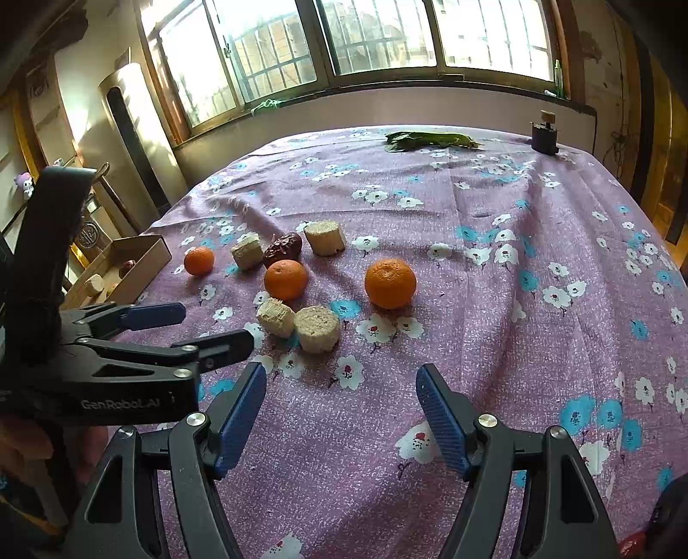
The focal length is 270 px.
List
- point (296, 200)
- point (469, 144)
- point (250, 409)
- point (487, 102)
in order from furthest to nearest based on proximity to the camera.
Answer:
1. point (487, 102)
2. point (469, 144)
3. point (296, 200)
4. point (250, 409)

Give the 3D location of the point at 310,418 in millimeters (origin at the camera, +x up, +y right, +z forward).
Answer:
(-71, -17, 142)

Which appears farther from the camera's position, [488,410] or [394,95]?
[394,95]

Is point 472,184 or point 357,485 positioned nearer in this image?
point 357,485

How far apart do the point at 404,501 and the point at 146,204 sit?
2.26m

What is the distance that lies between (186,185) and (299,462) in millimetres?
2207

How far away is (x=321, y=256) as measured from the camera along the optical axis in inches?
9.65

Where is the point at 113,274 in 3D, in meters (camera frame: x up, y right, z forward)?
(0.040, -0.405, 0.341)

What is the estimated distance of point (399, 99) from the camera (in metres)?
0.97

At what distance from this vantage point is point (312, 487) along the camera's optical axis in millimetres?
113

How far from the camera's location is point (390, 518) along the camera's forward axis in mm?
94

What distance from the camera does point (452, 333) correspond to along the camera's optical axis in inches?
6.14

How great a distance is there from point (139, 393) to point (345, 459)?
10.5 cm

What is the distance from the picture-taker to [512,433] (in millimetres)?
62

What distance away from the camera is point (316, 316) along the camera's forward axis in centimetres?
17.2

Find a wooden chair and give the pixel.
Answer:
(93, 224)

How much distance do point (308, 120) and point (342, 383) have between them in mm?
1483

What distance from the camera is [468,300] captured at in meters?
0.16
